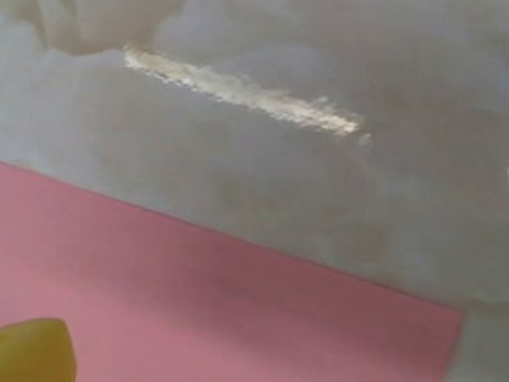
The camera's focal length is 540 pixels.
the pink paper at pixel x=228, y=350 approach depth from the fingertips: 20 millimeters
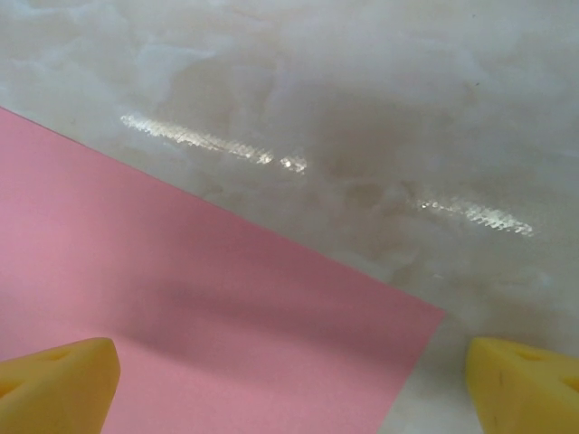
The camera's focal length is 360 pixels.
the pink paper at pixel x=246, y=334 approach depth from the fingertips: 9 millimeters
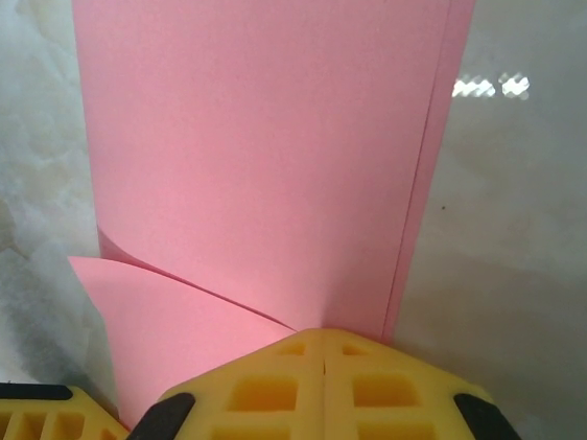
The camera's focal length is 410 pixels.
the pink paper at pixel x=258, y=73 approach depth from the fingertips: 13 millimeters
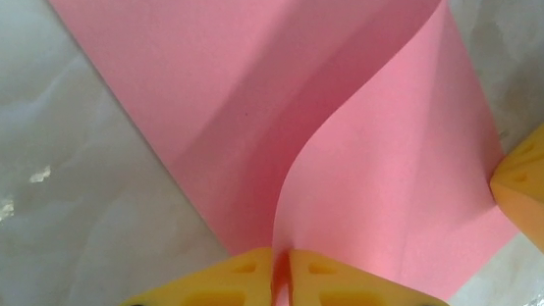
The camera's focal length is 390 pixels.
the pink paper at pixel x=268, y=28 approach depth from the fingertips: 32 millimeters
